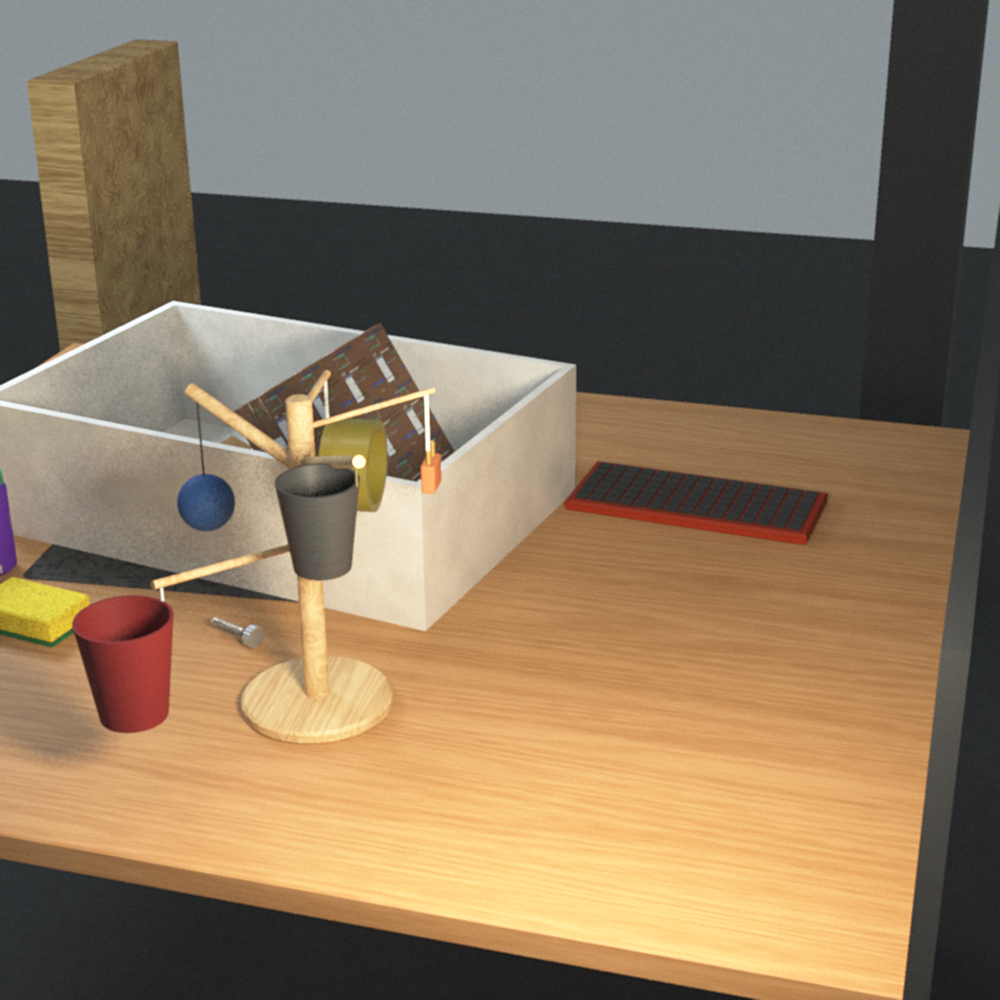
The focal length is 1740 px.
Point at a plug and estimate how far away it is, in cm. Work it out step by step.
Location: (431, 471)
Edge pixels: (431, 441), (431, 493)
Span in pixels = 493 − 441 = 52 px
Physical span ≈ 5.1 cm
Distance = focal length × physical span / span in pixels = 1740 × 5.1 / 52 = 170.7 cm
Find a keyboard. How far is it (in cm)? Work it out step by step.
Location: (699, 502)
Edge pixels: (577, 485), (817, 519)
Span in pixels = √((817 − 577)² + (519 − 485)²) = 242 px
Physical span ≈ 30.0 cm
Distance = focal length × physical span / span in pixels = 1740 × 30.0 / 242 = 215.7 cm
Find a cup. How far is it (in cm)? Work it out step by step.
Location: (129, 665)
Edge pixels: (123, 596), (123, 732)
Span in pixels = 732 − 596 = 136 px
Physical span ≈ 12.3 cm
Distance = focal length × physical span / span in pixels = 1740 × 12.3 / 136 = 157.4 cm
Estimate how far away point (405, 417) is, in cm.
216.4
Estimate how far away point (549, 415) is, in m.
2.084
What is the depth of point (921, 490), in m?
2.193
